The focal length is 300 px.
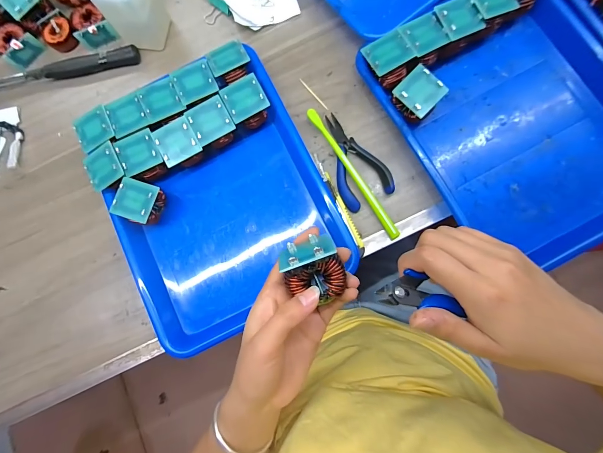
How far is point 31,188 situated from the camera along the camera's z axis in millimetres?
424

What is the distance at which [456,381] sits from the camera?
0.339 m

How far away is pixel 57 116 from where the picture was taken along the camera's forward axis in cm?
43.3

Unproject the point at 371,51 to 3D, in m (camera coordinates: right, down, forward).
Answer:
(0.082, -0.205, 0.351)

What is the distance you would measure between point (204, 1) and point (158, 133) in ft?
0.780

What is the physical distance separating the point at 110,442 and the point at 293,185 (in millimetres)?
1293

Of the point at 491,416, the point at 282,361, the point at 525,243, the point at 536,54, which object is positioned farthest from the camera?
the point at 536,54

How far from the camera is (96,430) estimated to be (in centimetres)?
109.0

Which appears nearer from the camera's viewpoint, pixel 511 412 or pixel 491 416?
pixel 491 416

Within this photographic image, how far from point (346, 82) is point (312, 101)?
52mm

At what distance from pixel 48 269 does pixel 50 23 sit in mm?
354

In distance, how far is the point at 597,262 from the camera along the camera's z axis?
1.233m

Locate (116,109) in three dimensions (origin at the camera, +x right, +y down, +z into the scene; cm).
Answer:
(-22.6, -14.3, 36.7)

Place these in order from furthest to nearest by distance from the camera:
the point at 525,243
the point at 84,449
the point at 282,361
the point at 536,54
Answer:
the point at 84,449
the point at 536,54
the point at 525,243
the point at 282,361

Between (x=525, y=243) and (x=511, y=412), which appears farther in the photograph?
(x=511, y=412)

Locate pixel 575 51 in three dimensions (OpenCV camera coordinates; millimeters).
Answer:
(334, -213, 367)

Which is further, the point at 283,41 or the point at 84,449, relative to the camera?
the point at 84,449

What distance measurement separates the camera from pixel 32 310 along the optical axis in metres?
0.392

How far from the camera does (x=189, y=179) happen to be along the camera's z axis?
0.394 m

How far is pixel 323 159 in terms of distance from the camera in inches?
15.15

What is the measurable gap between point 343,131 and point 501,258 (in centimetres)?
25.0

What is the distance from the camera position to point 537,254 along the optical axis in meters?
0.340

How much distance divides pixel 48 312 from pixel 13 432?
1196 mm
